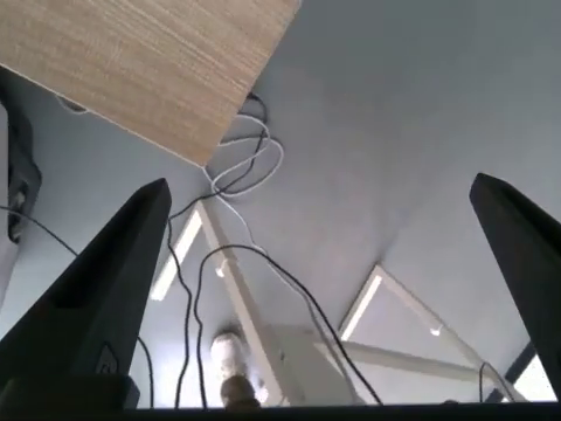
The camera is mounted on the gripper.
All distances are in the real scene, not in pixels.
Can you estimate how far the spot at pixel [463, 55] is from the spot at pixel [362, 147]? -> That's roughly 0.45 m.
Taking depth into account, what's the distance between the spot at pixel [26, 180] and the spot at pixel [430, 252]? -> Roughly 1.37 m in a straight line.
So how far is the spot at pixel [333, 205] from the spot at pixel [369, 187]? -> About 0.14 m apart.
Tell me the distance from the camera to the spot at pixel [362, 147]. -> Approximately 1.21 m.
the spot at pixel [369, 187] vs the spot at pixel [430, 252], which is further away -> The spot at pixel [430, 252] is further away.
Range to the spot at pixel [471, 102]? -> Depth: 1.30 m.
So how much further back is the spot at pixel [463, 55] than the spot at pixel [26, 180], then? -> About 0.29 m.
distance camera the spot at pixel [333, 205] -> I'd estimate 1.26 m.
